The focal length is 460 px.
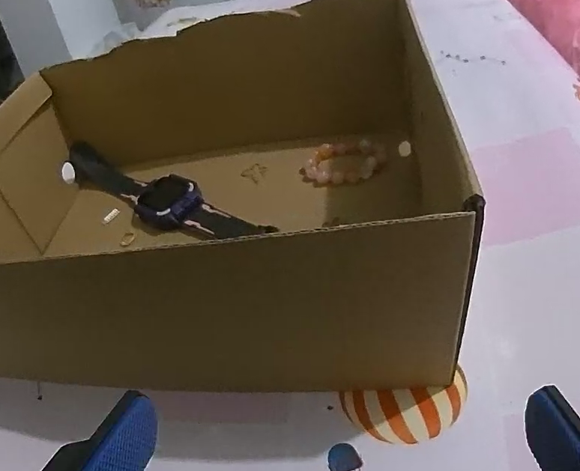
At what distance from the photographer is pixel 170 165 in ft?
1.138

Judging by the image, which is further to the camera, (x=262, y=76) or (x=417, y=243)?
(x=262, y=76)

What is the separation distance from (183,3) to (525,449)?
2134 mm

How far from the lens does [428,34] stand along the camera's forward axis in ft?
1.385

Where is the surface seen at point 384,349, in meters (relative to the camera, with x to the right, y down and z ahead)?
(0.034, 0.041, 0.159)

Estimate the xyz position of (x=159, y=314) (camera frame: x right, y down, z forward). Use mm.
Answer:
(-47, 27, 157)

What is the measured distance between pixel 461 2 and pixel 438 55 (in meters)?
0.154

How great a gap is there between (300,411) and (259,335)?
0.053 m

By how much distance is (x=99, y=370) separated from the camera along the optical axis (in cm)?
20.5

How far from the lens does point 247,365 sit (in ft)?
0.591

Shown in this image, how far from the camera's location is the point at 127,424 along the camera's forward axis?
8.9cm

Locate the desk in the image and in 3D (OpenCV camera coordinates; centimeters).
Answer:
[556, 255], at (13.6, 0.9, 20.7)

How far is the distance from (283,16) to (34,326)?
0.741ft

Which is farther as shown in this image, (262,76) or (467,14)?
(467,14)

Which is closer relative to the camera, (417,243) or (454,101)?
(417,243)

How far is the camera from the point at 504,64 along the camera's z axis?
343 mm

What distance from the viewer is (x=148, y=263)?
13.5 cm

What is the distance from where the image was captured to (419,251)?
120 millimetres
